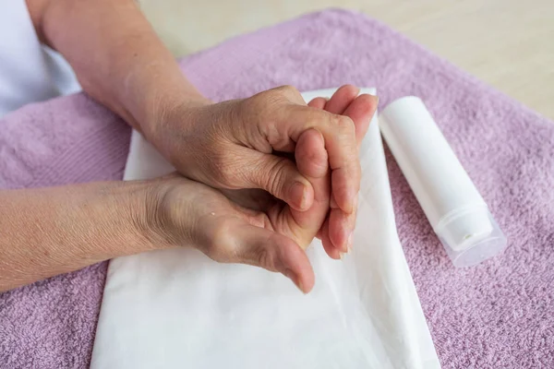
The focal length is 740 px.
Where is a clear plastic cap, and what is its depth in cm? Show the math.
Position in the image: (470, 236)
Edges: (435, 231), (506, 240)
Apparent size = sqrt((506 - 435)**2 + (240 - 231)**2) = 72 px
True size ~ 4.7 cm
Distance = focal length * true size / apparent size = 740 * 4.7 / 72 = 48.3 cm
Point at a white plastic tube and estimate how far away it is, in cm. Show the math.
Position in the image: (440, 183)
Edges: (394, 101), (485, 258)
Apparent size = sqrt((485 - 394)**2 + (258 - 101)**2) = 181 px
True size ~ 12.2 cm
Distance = focal length * true size / apparent size = 740 * 12.2 / 181 = 49.9 cm
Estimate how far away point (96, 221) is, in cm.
48.9
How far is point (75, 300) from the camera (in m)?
0.503
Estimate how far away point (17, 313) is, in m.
0.501
